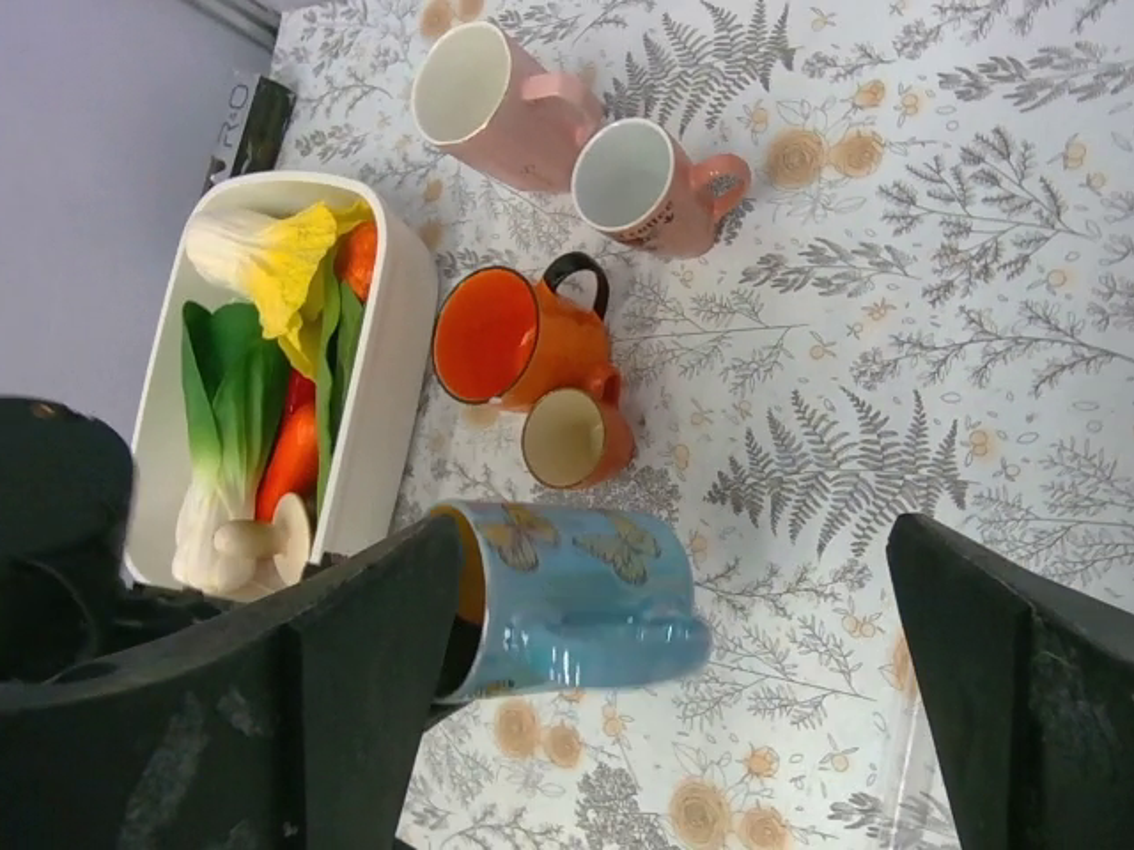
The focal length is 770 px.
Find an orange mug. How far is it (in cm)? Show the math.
Position in the image: (507, 332)
Edges: (433, 347), (604, 326)
Span in the image = sqrt((604 - 433)**2 + (347 - 326)**2) = 172 px
True span ~ 11.2 cm
Distance from the camera = focal length * true span / span in the image = 770 * 11.2 / 172 = 50.1 cm
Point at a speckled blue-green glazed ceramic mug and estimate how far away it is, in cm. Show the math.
Position in the image: (574, 594)
Edges: (568, 508), (576, 685)
Span in the image = sqrt((576 - 568)**2 + (685 - 508)**2) = 177 px
True span ~ 7.6 cm
Distance from the camera = focal length * true span / span in the image = 770 * 7.6 / 177 = 33.1 cm
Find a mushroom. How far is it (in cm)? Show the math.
Position in the image: (247, 539)
Edges: (256, 560), (288, 494)
Span in the image = sqrt((288 - 256)**2 + (560 - 494)**2) = 73 px
True span ~ 5.6 cm
Distance from the camera = focal length * true span / span in the image = 770 * 5.6 / 73 = 59.1 cm
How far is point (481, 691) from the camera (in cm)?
31.1
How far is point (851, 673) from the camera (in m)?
0.430
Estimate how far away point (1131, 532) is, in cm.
37.5
